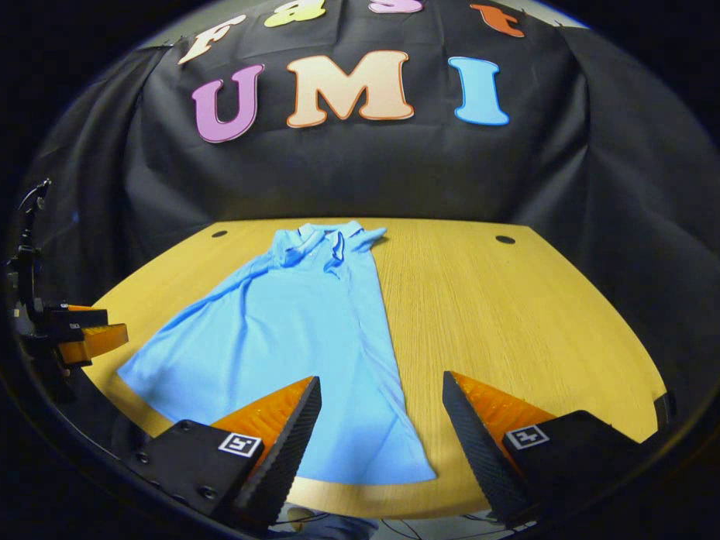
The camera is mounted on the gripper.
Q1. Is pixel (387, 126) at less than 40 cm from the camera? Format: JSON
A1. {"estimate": false}

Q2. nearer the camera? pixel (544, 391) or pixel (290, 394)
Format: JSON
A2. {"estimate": "pixel (290, 394)"}

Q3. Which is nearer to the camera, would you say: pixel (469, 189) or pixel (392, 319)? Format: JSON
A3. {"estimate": "pixel (392, 319)"}

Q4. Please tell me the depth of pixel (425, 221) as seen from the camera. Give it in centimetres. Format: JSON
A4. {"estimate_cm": 69.6}

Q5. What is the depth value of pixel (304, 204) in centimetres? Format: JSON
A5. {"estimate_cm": 75.2}

